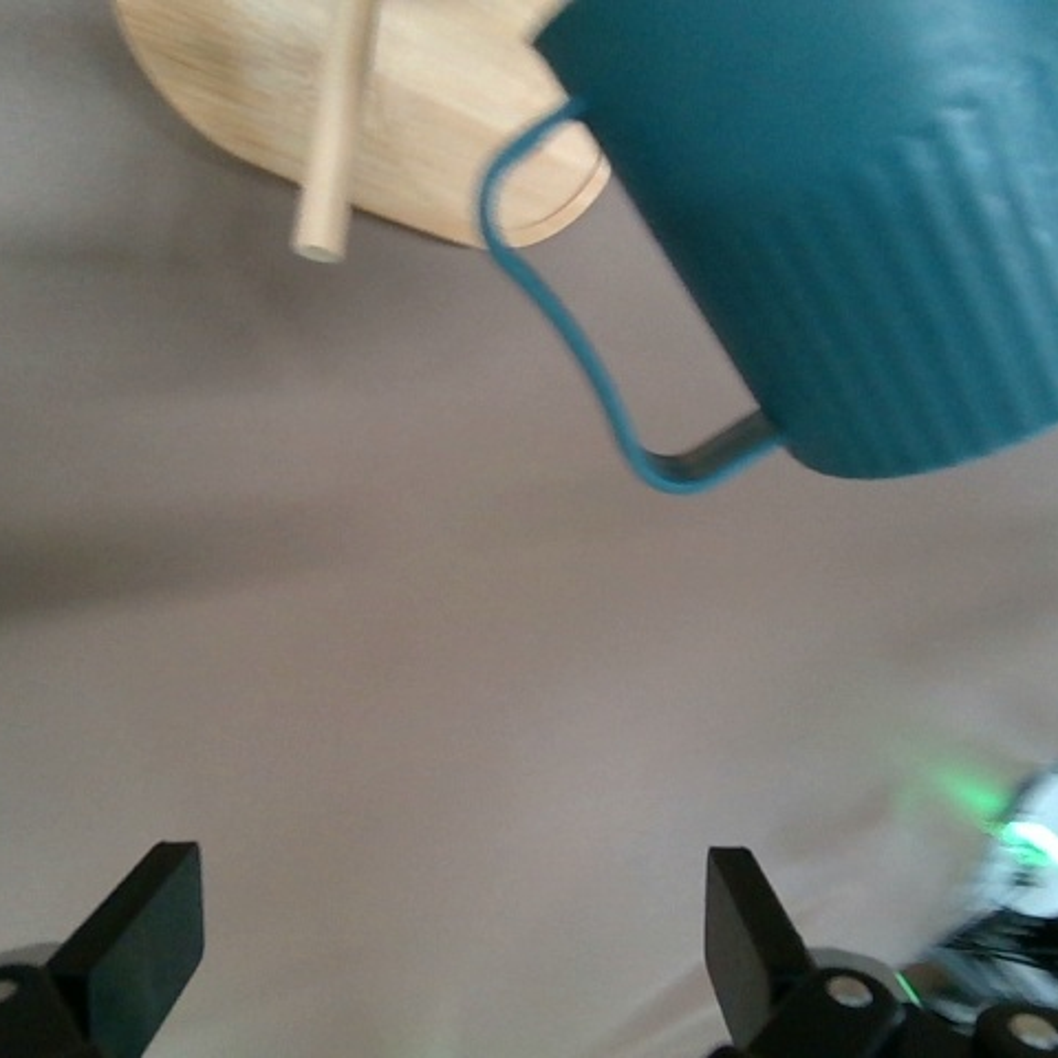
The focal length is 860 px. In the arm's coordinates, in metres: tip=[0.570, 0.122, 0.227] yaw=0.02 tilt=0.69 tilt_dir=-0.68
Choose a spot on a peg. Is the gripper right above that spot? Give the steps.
Peg: pixel (336, 133)
Spot straight below the gripper: (164, 461)
Error right in the picture ≈ 0.024 m
Error up in the picture ≈ 0.122 m
Picture right, in the arm's axes = (cos(yaw), sin(yaw)) = (cos(0.02), sin(0.02)) = (1.000, 0.020)
Picture up, in the arm's axes = (-sin(yaw), cos(yaw)) = (-0.020, 1.000)
Move = error right × picture right + error up × picture up = 0.024 × (1.000, 0.020) + 0.122 × (-0.020, 1.000) = (0.022, 0.122) m
Target = tip + move = (0.570, 0.122) + (0.022, 0.122) = (0.592, 0.244) m
Length of the move = √(0.022² + 0.122²) = 0.124 m
Lined up (within 0.02 m)? 0.124 ≥ 0.02, so no
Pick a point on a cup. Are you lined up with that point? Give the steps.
Cup: pixel (880, 221)
Spot straight below the gripper: (164, 461)
Error right in the picture ≈ 0.072 m
Error up in the picture ≈ 0.112 m
Picture right, in the arm's axes = (cos(yaw), sin(yaw)) = (cos(0.02), sin(0.02)) = (1.000, 0.020)
Picture up, in the arm's axes = (-sin(yaw), cos(yaw)) = (-0.020, 1.000)
Move = error right × picture right + error up × picture up = 0.072 × (1.000, 0.020) + 0.112 × (-0.020, 1.000) = (0.070, 0.113) m
Target = tip + move = (0.570, 0.122) + (0.070, 0.113) = (0.640, 0.235) m
Length of the move = √(0.070² + 0.113²) = 0.133 m
Lined up (within 0.02 m)? 0.133 ≥ 0.02, so no
